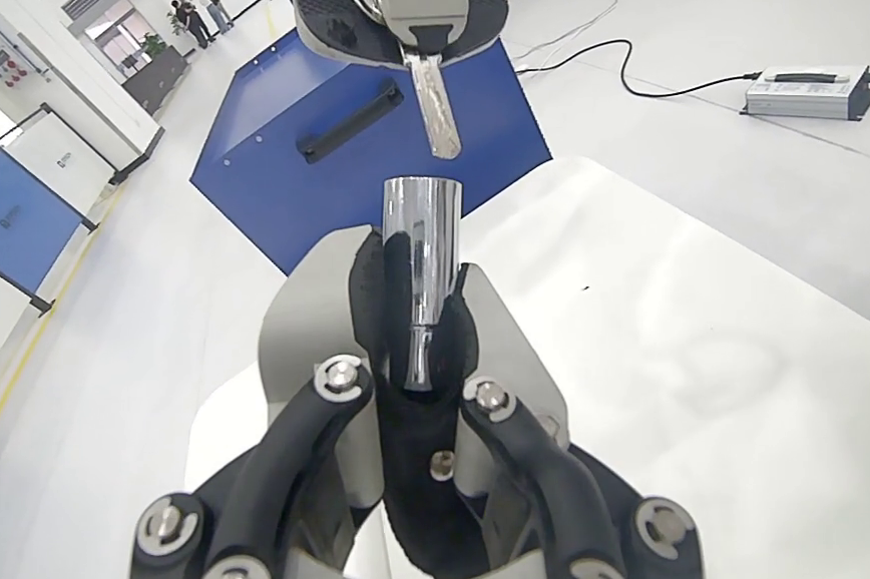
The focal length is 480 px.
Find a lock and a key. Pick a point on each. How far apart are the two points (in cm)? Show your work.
Lock: pixel (420, 261), depth ≈ 11.1 cm
Key: pixel (433, 104), depth ≈ 12.6 cm
Offset across the image ≈ 4.2 cm
Depth offset = 12.6 - 11.1 = 1.5 cm
Straight-line distance = sqrt(offset across the image^2 + depth offset^2) = sqrt(4.2^2 + 1.5^2) = 4.5 cm
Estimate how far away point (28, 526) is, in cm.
180.8
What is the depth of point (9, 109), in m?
4.990
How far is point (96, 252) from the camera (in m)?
4.159
